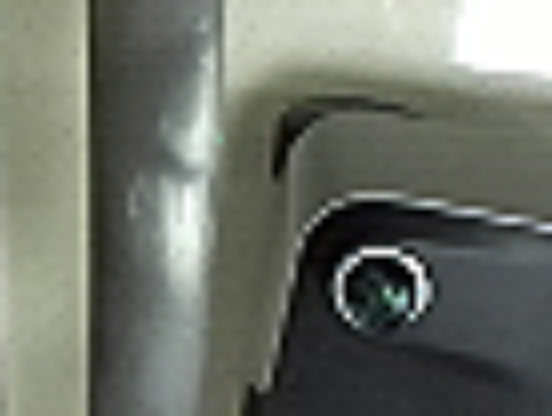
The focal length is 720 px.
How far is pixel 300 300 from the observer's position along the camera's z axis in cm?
43.6

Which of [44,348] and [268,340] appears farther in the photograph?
[44,348]

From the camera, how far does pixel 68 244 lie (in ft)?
2.483

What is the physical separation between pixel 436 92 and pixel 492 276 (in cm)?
29.0

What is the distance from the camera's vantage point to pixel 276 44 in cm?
65.6

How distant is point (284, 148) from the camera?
1.926ft

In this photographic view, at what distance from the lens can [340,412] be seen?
457 millimetres

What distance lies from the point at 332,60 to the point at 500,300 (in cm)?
31.8

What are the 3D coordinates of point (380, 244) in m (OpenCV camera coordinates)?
(0.058, 0.020, 0.411)

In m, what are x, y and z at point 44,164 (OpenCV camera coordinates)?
(-0.237, -0.045, 0.725)

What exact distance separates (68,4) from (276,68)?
0.674 feet

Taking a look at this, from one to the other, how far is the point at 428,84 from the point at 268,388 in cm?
32.7

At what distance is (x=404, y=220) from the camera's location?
406 millimetres

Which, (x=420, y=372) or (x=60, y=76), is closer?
(x=420, y=372)

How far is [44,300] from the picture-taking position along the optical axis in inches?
30.83

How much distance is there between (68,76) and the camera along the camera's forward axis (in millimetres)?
690

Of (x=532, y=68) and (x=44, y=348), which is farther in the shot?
(x=44, y=348)
